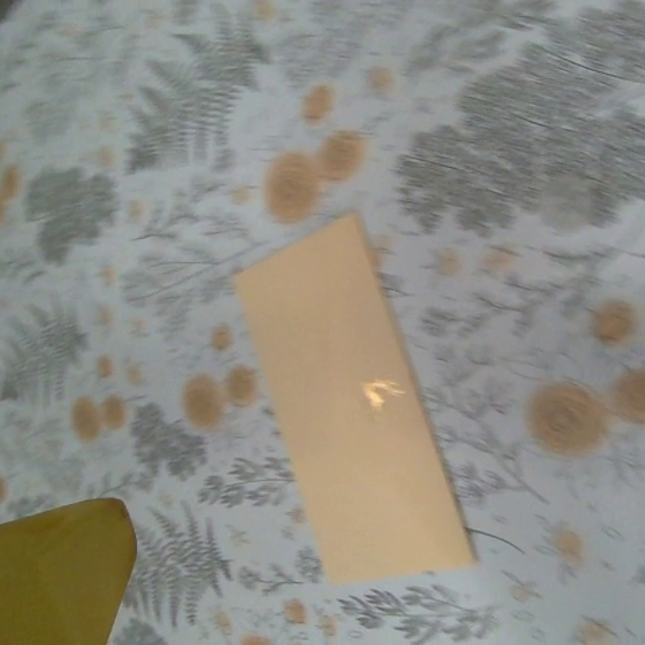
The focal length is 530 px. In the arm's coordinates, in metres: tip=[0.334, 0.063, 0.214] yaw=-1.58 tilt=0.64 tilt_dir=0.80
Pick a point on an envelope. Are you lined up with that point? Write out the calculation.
Envelope: pixel (382, 511)
Where the gripper would land if it went straight down: (575, 385)
Gap right in the picture ~ -0.115 m
Gap up in the picture ~ -0.083 m
Picture right, in the arm's axes = (cos(yaw), sin(yaw)) = (cos(-1.58), sin(-1.58)) = (-0.009, -1.000)
Picture up, in the arm's axes = (-sin(yaw), cos(yaw)) = (1.000, -0.009)
Move = gap right * picture right + gap up * picture up = -0.115 * (-0.009, -1.000) + (-0.083) * (1.000, -0.009) = (-0.082, 0.116) m
Goal = tip + move = (0.334, 0.063) + (-0.082, 0.116) = (0.252, 0.179) m
Length of the move = sqrt((-0.082)**2 + 0.116**2) = 0.142 m
Lined up (within 0.02 m)? 0.142 >= 0.02, so no
